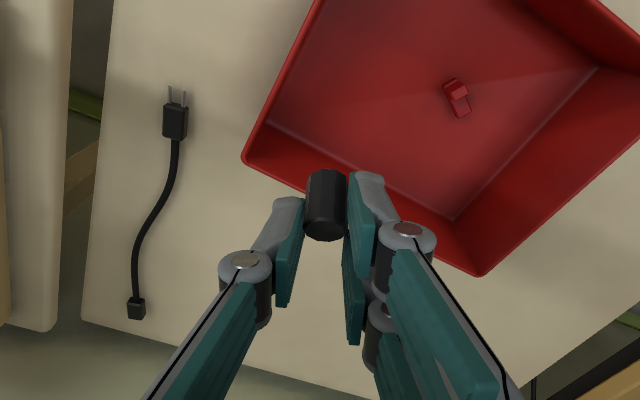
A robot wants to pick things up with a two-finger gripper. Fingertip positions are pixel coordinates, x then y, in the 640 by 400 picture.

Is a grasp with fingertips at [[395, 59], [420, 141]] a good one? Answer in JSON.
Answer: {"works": false, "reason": "misses"}

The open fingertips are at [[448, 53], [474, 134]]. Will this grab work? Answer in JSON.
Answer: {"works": true}

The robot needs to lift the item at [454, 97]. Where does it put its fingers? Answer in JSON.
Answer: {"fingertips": [[417, 105], [491, 76]]}

